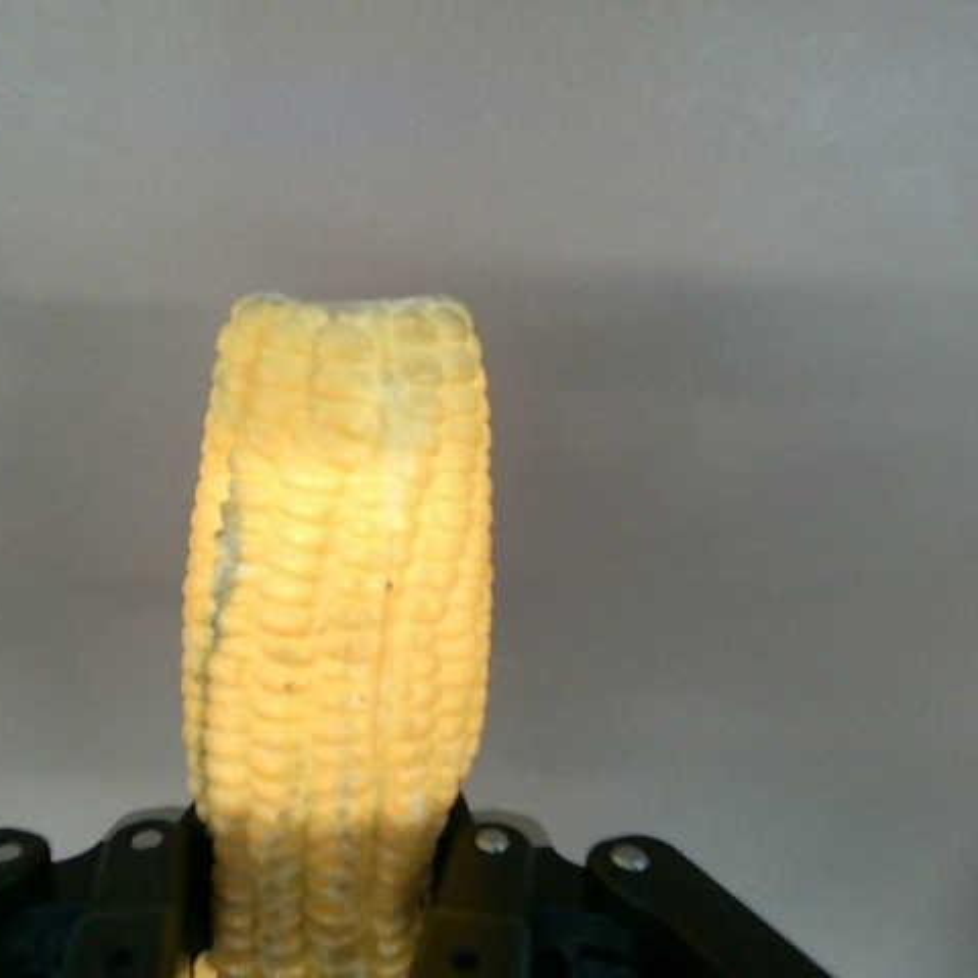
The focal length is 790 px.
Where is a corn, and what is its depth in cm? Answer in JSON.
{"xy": [341, 545], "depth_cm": 10.5}
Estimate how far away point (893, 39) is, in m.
0.205
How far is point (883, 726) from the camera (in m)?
0.293
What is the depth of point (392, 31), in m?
0.196
